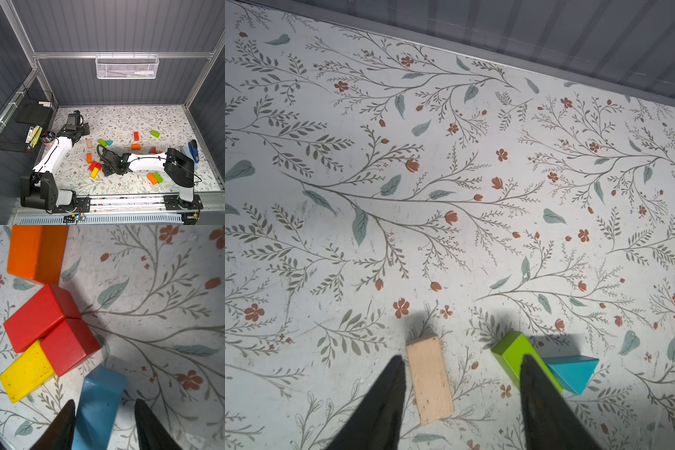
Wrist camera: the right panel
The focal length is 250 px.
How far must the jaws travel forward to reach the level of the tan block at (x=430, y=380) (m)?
0.071

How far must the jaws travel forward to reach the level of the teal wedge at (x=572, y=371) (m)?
0.091

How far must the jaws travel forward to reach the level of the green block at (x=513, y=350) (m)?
0.095

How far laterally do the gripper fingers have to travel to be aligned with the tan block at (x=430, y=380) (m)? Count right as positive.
-0.026

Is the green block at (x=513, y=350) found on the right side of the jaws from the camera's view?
Yes.

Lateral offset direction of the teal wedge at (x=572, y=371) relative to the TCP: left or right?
right

